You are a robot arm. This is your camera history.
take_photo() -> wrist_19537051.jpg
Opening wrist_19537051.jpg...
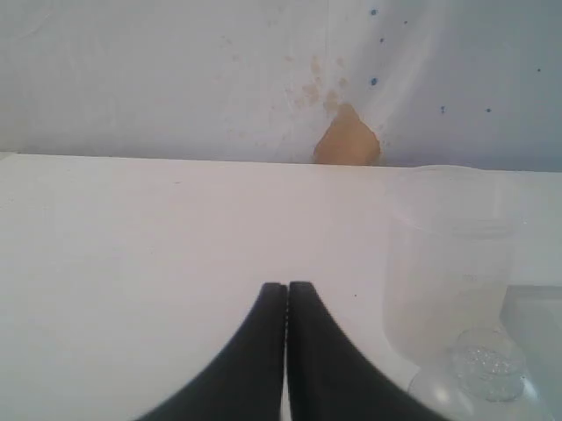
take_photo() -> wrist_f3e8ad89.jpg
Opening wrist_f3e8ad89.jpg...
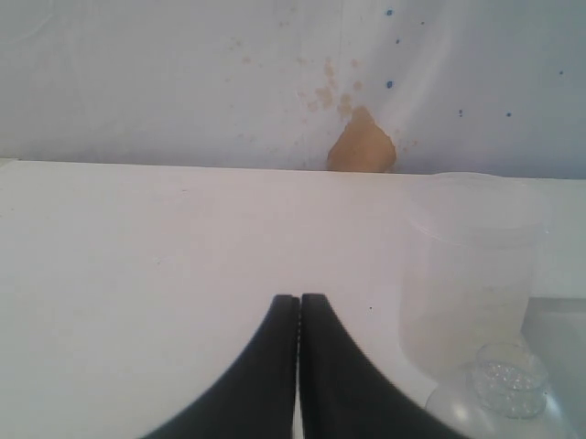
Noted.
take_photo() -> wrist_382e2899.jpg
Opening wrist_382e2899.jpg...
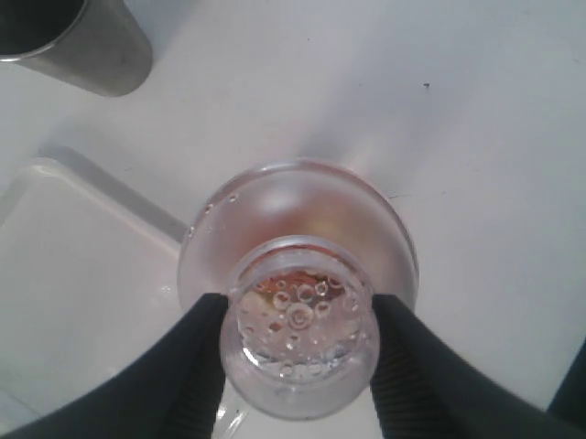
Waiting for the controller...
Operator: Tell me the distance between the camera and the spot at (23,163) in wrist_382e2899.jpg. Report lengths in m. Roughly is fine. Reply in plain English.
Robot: 0.35 m, roughly.
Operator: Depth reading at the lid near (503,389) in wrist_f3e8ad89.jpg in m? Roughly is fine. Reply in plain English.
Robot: Estimated at 0.28 m.
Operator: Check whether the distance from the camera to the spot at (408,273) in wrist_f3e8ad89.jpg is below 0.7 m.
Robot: Yes
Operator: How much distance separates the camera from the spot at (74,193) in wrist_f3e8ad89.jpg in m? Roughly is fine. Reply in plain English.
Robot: The spot at (74,193) in wrist_f3e8ad89.jpg sits about 0.66 m away.
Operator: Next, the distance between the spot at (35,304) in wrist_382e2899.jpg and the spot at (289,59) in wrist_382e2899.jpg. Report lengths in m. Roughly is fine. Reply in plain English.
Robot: Just about 0.27 m.
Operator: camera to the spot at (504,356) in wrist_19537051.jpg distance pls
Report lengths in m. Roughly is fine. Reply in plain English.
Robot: 0.28 m, roughly.
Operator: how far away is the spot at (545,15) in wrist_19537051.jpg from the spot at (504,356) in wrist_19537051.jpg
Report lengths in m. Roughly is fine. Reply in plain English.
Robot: Best guess: 0.54 m.
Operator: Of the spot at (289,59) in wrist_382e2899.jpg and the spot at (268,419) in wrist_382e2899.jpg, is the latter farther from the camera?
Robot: No
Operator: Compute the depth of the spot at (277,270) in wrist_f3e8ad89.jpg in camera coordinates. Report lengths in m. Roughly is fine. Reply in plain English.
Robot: Looks like 0.49 m.
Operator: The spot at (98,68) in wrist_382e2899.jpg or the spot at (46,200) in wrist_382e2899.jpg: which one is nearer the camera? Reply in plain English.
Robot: Closer: the spot at (98,68) in wrist_382e2899.jpg
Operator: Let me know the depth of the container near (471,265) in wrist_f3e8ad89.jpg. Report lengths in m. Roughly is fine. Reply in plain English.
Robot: The container near (471,265) in wrist_f3e8ad89.jpg sits about 0.29 m away.
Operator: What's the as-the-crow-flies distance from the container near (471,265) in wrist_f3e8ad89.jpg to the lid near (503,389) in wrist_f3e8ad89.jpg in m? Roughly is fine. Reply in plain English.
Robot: My estimate is 0.08 m.
